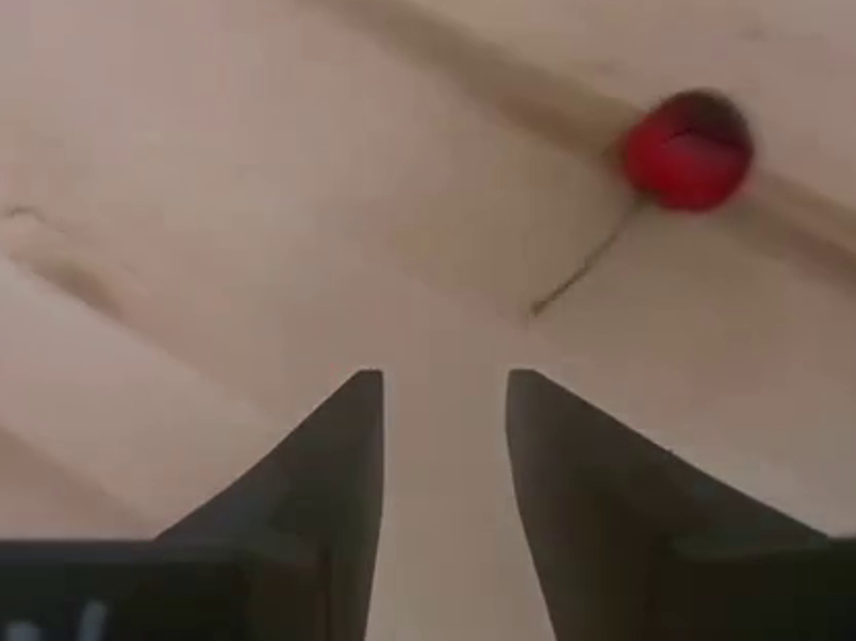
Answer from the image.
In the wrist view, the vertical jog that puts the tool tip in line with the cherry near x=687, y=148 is 1.3 in up.
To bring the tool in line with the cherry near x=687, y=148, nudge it right.
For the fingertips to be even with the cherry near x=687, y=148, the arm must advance 1.4 in.
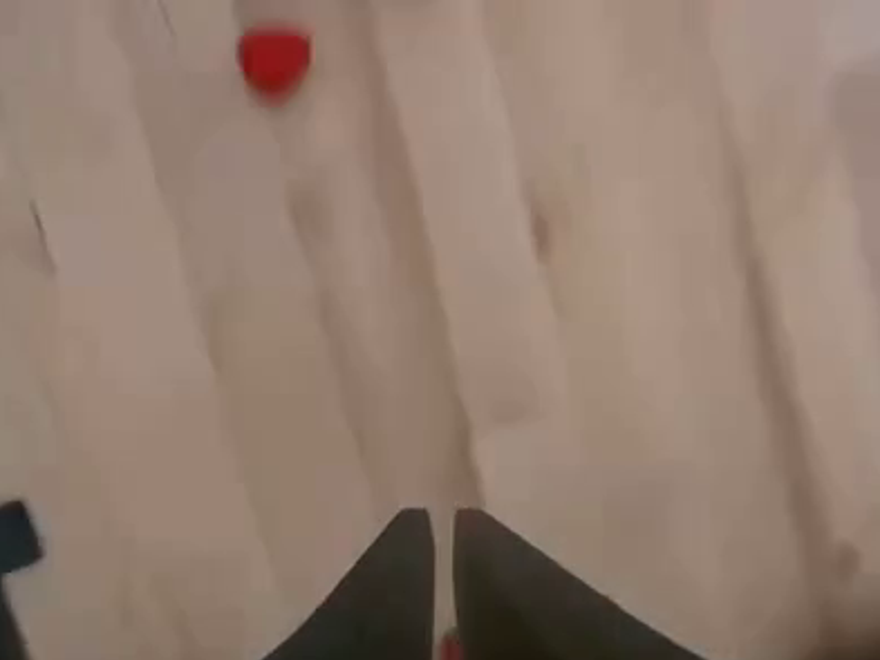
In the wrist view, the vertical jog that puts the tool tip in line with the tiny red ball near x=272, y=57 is 3.3 in up.
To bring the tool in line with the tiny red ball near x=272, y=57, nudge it left.
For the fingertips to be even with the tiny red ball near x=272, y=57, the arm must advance 7.6 in.
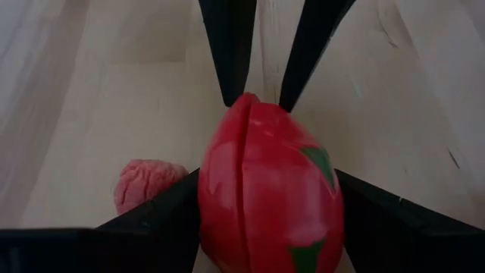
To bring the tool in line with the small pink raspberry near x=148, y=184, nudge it left.
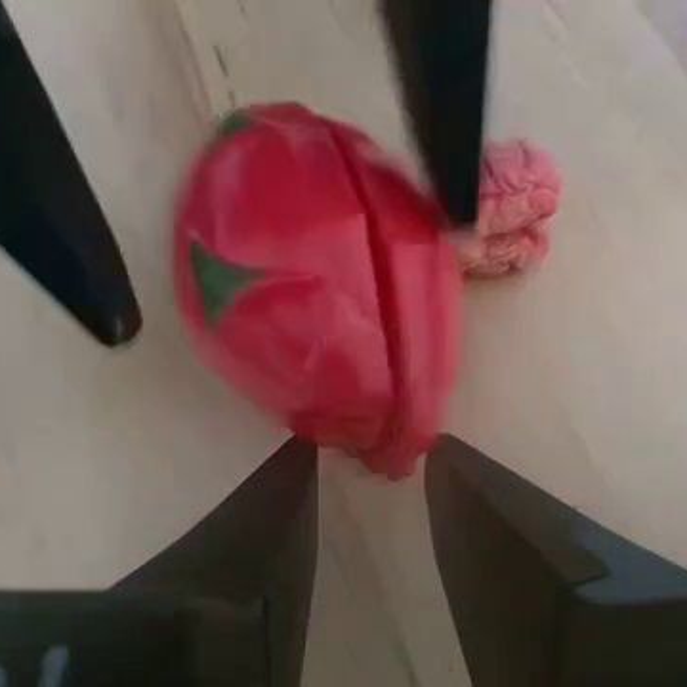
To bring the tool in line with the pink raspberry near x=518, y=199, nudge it right.
